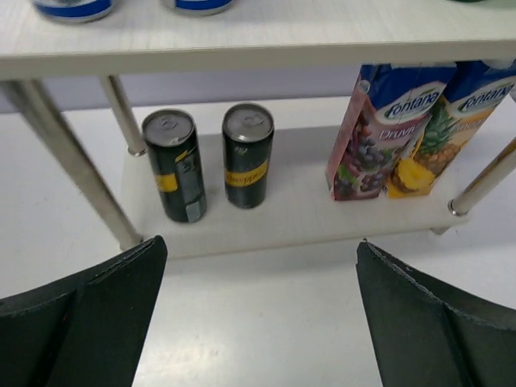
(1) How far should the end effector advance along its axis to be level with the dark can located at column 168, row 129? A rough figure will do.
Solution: 195 millimetres
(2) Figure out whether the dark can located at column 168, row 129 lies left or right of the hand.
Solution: left
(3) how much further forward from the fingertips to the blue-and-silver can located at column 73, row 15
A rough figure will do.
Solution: 129 millimetres
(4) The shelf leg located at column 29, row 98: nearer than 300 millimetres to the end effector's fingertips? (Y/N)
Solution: Y
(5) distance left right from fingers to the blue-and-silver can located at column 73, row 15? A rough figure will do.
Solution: 113 millimetres to the left
